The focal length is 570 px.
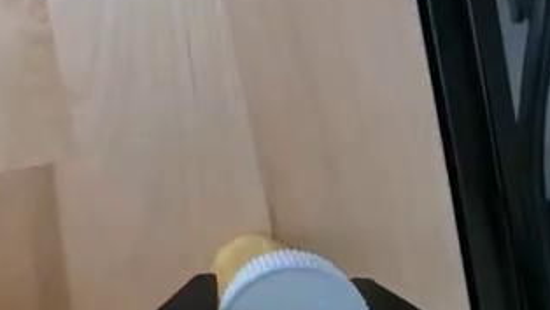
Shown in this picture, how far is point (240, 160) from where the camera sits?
0.516 feet

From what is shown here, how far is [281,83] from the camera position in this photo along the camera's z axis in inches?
6.34

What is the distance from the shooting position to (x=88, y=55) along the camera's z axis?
0.492 ft

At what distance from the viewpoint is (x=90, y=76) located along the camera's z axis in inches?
5.89

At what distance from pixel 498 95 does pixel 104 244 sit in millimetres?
119

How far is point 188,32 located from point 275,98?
30 mm

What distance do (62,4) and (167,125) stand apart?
1.63 inches

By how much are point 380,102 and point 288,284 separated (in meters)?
0.093

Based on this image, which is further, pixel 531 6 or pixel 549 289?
pixel 549 289

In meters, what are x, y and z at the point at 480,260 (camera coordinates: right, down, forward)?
(0.060, 0.031, 0.168)

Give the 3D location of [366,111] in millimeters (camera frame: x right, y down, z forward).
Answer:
(26, -12, 166)

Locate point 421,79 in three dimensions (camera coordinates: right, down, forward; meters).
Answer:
(0.042, -0.021, 0.170)

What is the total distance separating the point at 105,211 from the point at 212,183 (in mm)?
30

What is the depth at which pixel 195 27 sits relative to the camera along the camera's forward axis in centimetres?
15.7

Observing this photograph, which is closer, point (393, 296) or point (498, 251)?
point (393, 296)

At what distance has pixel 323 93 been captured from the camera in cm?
16.3

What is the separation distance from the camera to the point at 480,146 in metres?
0.170

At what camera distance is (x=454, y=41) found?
17.0cm

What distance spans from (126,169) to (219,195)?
0.026 metres

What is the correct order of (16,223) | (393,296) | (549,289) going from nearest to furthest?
(393,296)
(16,223)
(549,289)

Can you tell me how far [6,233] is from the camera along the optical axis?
0.467 feet

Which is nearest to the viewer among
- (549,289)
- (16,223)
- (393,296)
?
(393,296)

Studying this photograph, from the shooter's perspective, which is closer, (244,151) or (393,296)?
(393,296)
